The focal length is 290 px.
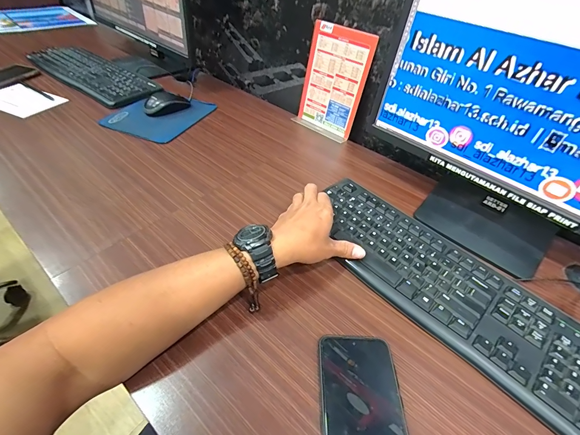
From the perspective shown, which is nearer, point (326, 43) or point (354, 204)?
point (354, 204)

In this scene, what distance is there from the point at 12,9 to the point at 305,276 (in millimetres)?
1651

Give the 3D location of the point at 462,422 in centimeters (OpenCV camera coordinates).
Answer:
(17.5, 20.7, 29.6)

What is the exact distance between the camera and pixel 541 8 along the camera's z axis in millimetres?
333

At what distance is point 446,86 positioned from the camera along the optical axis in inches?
17.21

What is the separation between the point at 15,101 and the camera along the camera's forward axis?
758mm

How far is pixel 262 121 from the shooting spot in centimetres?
70.4

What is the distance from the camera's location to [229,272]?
1.018 feet

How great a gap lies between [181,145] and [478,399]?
628mm

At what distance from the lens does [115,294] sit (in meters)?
0.28

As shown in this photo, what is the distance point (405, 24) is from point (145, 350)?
1.781ft

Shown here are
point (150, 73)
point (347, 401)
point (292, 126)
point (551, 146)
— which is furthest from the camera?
point (150, 73)

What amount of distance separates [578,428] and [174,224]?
1.731ft

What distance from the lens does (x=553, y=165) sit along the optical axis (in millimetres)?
390

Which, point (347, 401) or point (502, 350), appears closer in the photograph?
point (347, 401)

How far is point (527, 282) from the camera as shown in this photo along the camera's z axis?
419 mm

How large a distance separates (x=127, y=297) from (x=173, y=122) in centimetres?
49.7

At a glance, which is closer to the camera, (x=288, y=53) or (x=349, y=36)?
(x=349, y=36)

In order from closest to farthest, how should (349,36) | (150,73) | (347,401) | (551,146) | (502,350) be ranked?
(347,401) < (502,350) < (551,146) < (349,36) < (150,73)

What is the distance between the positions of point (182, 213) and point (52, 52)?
803 mm

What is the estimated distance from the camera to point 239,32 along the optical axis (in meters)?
0.78

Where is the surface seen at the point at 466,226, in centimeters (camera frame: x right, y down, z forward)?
(29.3, 1.5, 48.8)

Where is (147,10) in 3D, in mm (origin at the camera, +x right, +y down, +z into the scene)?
(-368, -534, 756)
